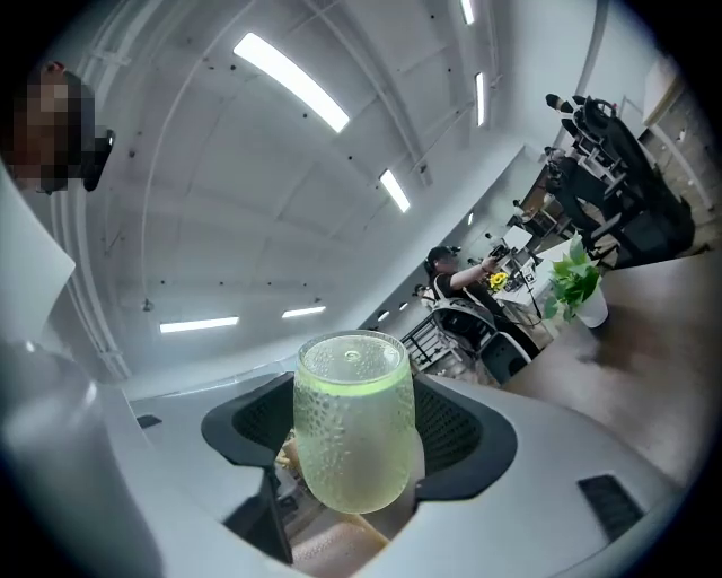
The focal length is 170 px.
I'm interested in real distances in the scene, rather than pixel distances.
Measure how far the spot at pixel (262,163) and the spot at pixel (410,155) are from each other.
The distance from the spot at pixel (262,163) to the spot at pixel (410,155) is 292cm.

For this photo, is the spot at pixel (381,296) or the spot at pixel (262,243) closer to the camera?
Comparing how far the spot at pixel (381,296) and the spot at pixel (262,243) are from the camera, the nearer is the spot at pixel (262,243).

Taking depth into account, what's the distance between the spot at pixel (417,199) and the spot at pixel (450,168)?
distance from the spot at pixel (417,199) to the spot at pixel (450,168) is roughly 123cm

